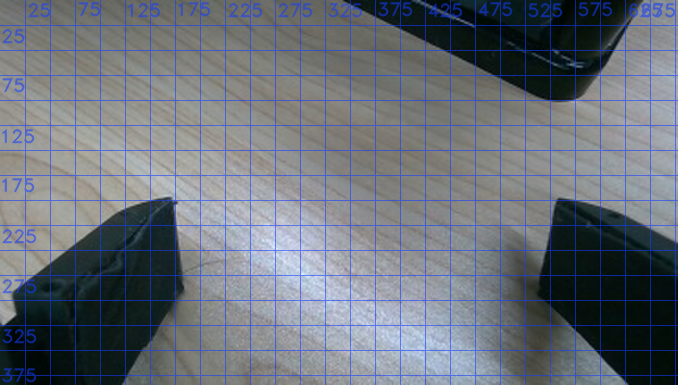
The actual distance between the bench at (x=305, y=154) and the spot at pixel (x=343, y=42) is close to 0.047m.
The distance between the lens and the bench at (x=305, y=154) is 0.115m.
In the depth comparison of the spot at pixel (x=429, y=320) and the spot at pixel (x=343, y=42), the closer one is the spot at pixel (x=429, y=320).
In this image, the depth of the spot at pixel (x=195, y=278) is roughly 0.098m.
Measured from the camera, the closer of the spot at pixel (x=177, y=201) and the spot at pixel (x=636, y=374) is the spot at pixel (x=636, y=374).
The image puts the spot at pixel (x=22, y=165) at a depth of 0.111m.
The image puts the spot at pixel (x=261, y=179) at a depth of 0.111m.
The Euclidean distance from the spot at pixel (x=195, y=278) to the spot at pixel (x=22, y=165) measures 0.064m.
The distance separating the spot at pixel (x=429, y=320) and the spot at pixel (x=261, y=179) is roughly 0.057m.
